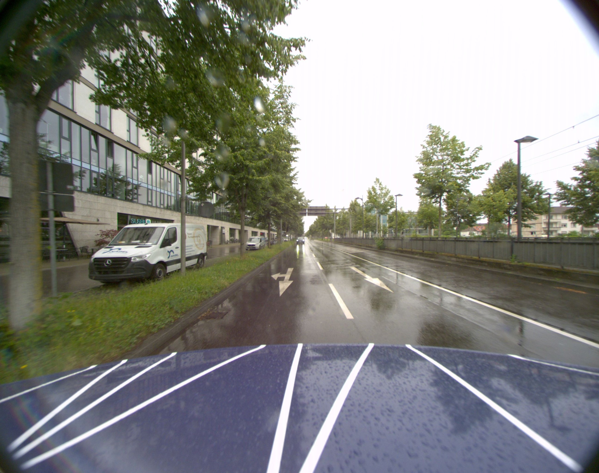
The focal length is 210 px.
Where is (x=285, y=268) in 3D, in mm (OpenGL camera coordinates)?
(-780, -1567, -11224)

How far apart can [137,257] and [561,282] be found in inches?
510

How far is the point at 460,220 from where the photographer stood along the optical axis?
41.8m

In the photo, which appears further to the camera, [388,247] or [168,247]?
[388,247]

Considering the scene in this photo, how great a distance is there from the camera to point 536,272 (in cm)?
670

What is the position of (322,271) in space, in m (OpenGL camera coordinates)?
(1.05, -1.52, -9.95)

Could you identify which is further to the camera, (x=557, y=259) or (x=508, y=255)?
(x=508, y=255)

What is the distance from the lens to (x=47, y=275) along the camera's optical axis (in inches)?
377

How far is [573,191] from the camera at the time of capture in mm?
24013

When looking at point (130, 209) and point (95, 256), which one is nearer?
point (95, 256)

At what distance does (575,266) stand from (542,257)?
82cm

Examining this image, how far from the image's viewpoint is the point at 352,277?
826 cm

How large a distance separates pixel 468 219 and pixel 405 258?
3614cm

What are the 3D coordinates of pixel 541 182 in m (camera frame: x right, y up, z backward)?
(33.00, 7.67, -28.88)

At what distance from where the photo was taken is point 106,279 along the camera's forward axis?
664 cm

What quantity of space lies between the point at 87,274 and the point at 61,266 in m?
8.72

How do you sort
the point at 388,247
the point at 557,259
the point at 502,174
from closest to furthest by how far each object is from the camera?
1. the point at 557,259
2. the point at 388,247
3. the point at 502,174

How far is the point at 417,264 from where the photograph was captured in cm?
1407

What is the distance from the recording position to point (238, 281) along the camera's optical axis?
298 inches

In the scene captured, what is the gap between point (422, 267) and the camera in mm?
13500

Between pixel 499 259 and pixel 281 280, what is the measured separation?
846cm

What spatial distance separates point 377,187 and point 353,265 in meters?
13.9

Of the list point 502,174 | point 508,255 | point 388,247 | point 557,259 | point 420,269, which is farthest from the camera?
point 502,174
